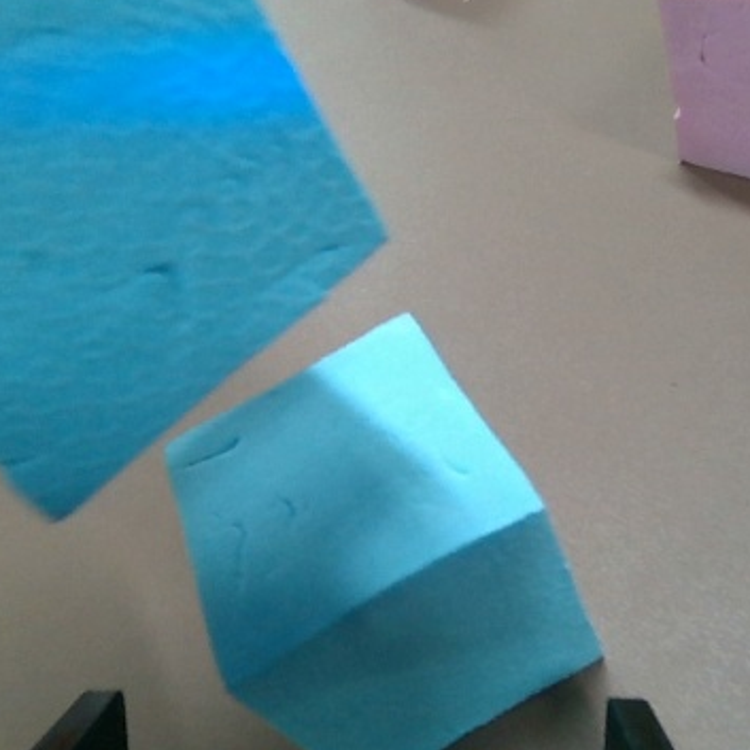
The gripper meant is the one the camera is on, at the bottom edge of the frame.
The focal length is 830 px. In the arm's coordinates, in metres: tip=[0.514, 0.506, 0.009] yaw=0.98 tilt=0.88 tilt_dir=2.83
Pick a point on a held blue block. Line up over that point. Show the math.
Held blue block: pixel (62, 181)
Spot straight below the gripper: (373, 714)
Error right in the picture ≈ -0.004 m
Error up in the picture ≈ 0.033 m
Picture right, in the arm's axes = (cos(yaw), sin(yaw)) = (cos(0.98), sin(0.98)) = (0.557, 0.830)
Picture up, in the arm's axes = (-sin(yaw), cos(yaw)) = (-0.830, 0.557)
Move = error right * picture right + error up * picture up = -0.004 * (0.557, 0.830) + 0.033 * (-0.830, 0.557) = (-0.030, 0.015) m
Goal = tip + move = (0.514, 0.506) + (-0.030, 0.015) = (0.484, 0.521) m
Distance to move = sqrt((-0.030)^2 + 0.015^2) = 0.034 m
Lined up before moving (within 0.02 m)? 0.034 >= 0.02, so no
